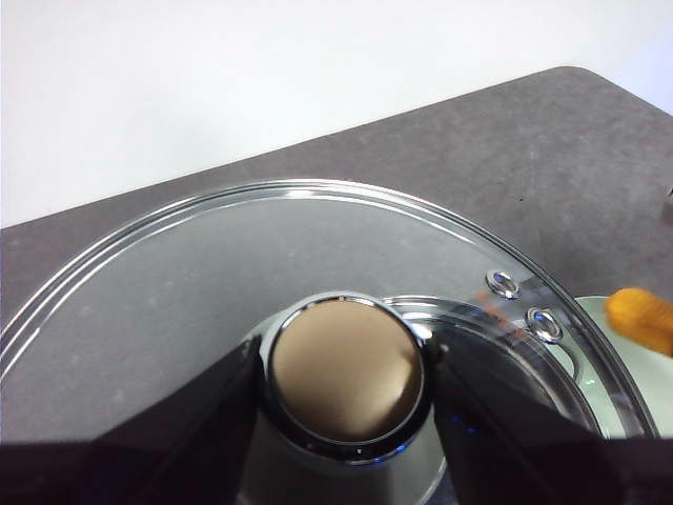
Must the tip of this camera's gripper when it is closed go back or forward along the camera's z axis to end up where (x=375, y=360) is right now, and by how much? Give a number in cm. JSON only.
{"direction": "back", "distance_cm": 2.2}

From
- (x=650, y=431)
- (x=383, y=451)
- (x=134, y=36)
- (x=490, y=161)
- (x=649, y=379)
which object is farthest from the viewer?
(x=490, y=161)

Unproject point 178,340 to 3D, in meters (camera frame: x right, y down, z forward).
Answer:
(-0.066, 0.035, 0.190)

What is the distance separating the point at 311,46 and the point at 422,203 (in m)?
0.611

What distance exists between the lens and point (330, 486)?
0.379ft

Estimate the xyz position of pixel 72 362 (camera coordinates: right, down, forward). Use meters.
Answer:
(-0.101, 0.040, 0.177)

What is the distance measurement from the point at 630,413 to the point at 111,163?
72.0 centimetres

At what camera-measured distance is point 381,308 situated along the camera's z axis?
0.121m

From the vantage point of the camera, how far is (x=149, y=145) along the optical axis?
71.1cm

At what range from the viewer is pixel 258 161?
798 millimetres

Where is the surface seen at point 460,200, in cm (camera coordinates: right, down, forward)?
(17.3, -7.9, 71.6)

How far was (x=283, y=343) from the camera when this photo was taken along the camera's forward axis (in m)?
0.113

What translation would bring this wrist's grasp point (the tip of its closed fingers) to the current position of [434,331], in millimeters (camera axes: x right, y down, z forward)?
(34, 3, 46)

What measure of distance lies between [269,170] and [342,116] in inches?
6.77

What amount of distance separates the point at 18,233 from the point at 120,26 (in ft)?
1.065

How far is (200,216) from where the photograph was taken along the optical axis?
200 mm

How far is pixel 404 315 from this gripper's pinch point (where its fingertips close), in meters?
0.057

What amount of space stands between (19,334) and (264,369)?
110mm

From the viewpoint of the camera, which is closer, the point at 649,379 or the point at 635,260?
the point at 649,379

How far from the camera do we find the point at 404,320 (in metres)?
0.120

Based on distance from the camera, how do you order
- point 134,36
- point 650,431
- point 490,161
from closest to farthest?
point 650,431 → point 134,36 → point 490,161

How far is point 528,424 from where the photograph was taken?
0.083m

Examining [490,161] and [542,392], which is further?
[490,161]

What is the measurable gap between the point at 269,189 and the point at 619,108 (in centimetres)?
90.0

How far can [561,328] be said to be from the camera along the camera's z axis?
17.7 cm

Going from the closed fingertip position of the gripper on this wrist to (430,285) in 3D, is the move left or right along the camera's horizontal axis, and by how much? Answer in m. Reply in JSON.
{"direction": "right", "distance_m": 0.035}

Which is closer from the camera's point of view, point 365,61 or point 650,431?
point 650,431
